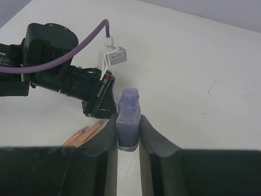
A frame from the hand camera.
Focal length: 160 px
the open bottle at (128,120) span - 51 millimetres
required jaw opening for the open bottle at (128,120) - 18 millimetres
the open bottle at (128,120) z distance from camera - 117 millimetres
